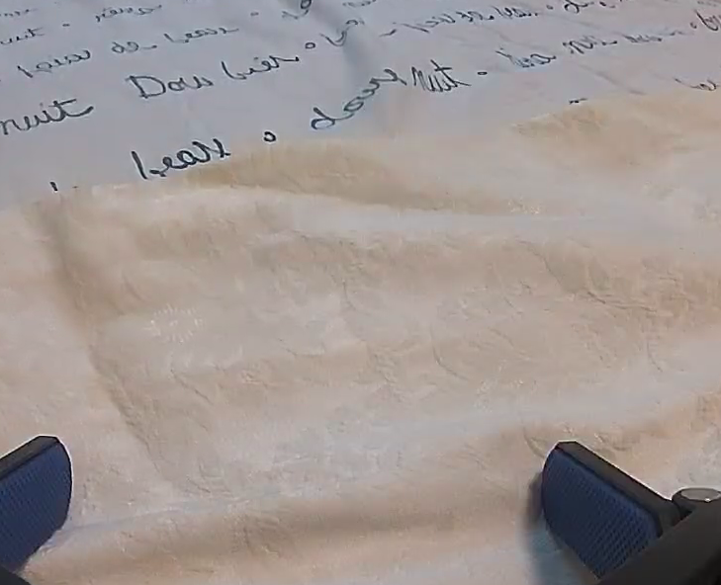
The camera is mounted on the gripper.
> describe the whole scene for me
A pale cream, faintly patterned cloth fills most of the view, with soft wrinkles running across it. Behind it at the top is a white surface covered in dark cursive handwriting. Two gripper fingers with blue textured pads poke in from the bottom left and bottom right.
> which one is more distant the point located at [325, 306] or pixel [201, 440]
the point located at [325, 306]
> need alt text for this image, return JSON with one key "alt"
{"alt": "Wrist camera view of a wrinkled cream cloth below a white surface with dark cursive writing, between two blue-padded gripper fingers"}
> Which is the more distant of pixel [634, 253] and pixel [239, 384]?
pixel [634, 253]
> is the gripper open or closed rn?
open
